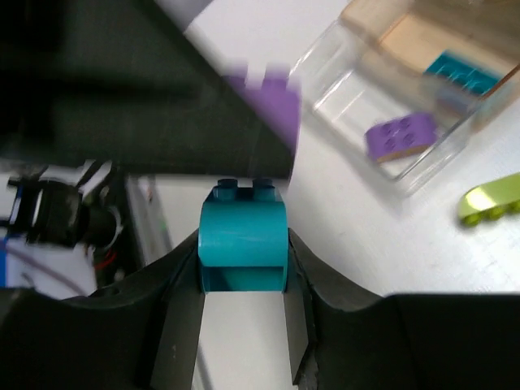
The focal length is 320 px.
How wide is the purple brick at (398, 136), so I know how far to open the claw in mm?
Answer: Side to side, the width of the purple brick at (398, 136) is about 36 mm.
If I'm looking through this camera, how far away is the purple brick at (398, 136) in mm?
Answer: The z-distance from the camera to the purple brick at (398, 136) is 289 mm.
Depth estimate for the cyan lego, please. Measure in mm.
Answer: From the lens, the cyan lego is about 111 mm away.
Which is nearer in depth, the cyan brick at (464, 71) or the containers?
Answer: Checking the cyan brick at (464, 71) against the containers, the one with less depth is the cyan brick.
